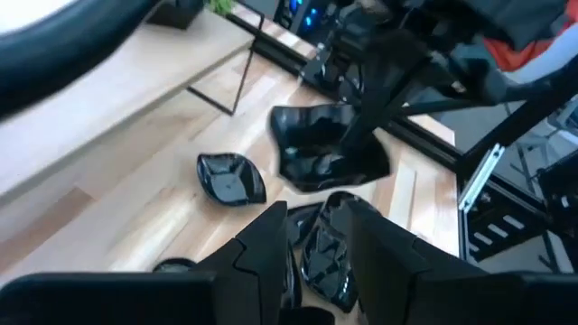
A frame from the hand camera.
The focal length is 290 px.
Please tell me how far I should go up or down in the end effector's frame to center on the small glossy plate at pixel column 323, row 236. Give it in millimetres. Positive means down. 170
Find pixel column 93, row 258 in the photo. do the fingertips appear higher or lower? Higher
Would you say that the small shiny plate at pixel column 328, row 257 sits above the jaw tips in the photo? No
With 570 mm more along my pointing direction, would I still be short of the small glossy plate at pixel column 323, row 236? No
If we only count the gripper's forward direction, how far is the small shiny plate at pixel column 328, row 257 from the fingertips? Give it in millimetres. 214
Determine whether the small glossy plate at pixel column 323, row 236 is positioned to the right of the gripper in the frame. Yes
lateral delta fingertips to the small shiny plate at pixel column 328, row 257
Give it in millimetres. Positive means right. 37
